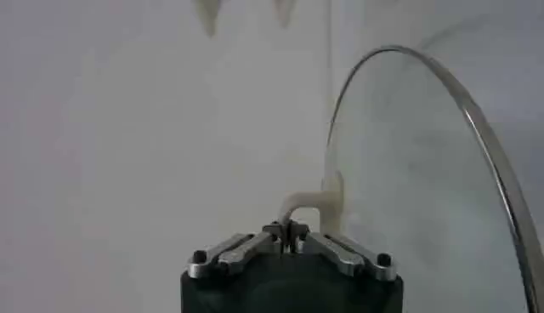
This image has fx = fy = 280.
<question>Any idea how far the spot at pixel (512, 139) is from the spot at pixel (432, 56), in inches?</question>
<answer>4.5 inches</answer>
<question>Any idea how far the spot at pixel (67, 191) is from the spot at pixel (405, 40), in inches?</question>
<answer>25.0 inches</answer>
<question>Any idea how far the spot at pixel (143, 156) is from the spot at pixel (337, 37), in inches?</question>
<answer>17.0 inches</answer>
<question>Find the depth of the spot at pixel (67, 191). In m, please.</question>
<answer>0.551 meters</answer>
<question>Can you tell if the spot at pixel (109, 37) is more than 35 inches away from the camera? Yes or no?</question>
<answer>No</answer>
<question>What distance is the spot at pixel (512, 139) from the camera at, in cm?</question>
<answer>19.2 centimeters</answer>
